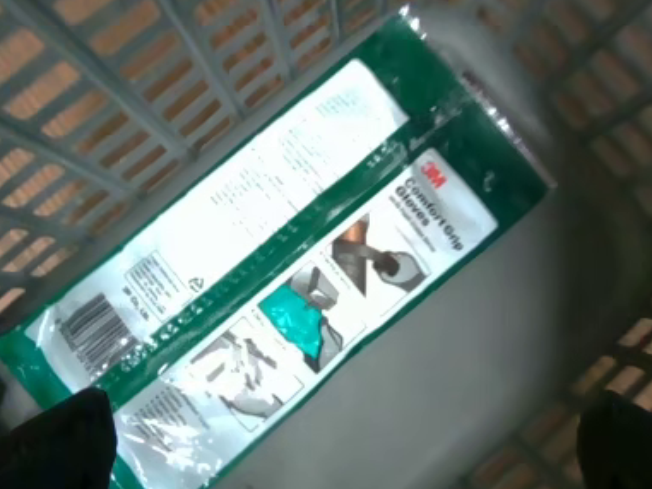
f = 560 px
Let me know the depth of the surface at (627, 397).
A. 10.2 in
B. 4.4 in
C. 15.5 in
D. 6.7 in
A
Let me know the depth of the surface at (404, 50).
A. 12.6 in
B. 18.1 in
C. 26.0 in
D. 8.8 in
A
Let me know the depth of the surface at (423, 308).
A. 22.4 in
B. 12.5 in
B
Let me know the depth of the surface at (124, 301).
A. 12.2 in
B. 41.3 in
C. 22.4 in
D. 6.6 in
A
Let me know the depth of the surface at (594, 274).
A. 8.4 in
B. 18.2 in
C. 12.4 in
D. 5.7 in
C
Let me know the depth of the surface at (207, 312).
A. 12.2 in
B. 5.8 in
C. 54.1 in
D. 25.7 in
A
